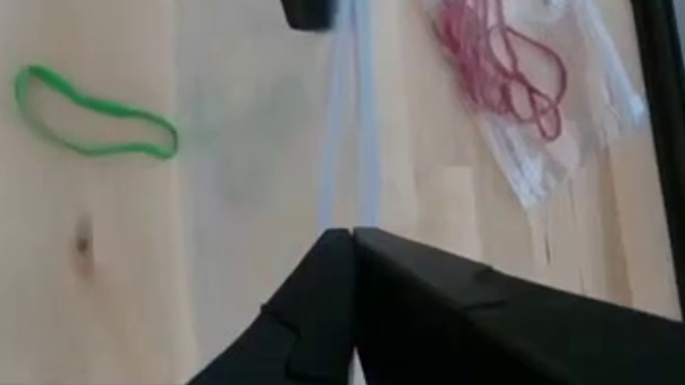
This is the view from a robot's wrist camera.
Estimate the distance between the camera and the surface at [269, 243]. 12.5 inches
closer one? the surface at [602, 0] / the surface at [465, 74] The surface at [465, 74]
How far does the camera sit from the surface at [304, 118]? 13.2 inches
